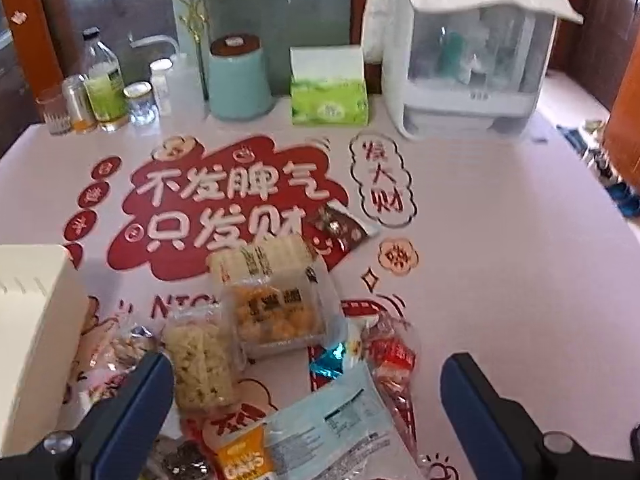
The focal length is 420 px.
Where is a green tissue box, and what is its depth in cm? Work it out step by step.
Location: (330, 78)
Edge pixels: (291, 87), (365, 86)
Apparent size = sqrt((365 - 291)^2 + (87 - 86)^2) = 74 px
Actual size: about 12.3 cm
Depth = focal length * actual size / apparent size = 420 * 12.3 / 74 = 69.8 cm
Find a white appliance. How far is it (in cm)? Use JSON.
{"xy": [461, 32], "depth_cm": 51.8}
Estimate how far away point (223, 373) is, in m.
0.36
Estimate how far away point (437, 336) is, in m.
0.42
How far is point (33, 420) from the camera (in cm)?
29.8
